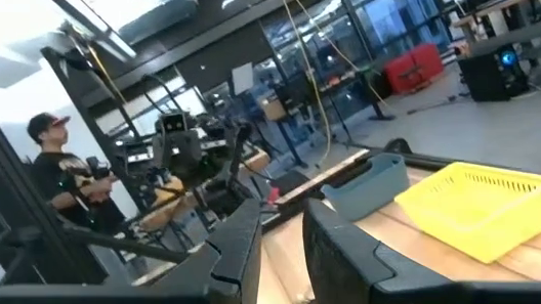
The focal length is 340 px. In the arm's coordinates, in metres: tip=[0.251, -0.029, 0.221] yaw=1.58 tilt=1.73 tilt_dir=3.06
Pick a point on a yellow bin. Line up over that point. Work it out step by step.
Yellow bin: at (481, 206)
Where the gripper would land: below the picture
Error right in the picture ≈ 0.211 m
Error up in the picture ≈ 0.316 m
Picture right, in the arm's axes = (cos(yaw), sin(yaw)) = (cos(1.58), sin(1.58)) = (-0.009, 1.000)
Picture up, in the arm's axes = (-sin(yaw), cos(yaw)) = (-1.000, -0.009)
Move = error right · picture right + error up · picture up = 0.211 · (-0.009, 1.000) + 0.316 · (-1.000, -0.009) = (-0.318, 0.208) m
Target = tip + move = (0.251, -0.029) + (-0.318, 0.208) = (-0.067, 0.179) m
Length of the move = √((-0.318)² + 0.208²) = 0.380 m
Lined up to begin with (within 0.02 m)? 0.380 ≥ 0.02, so no
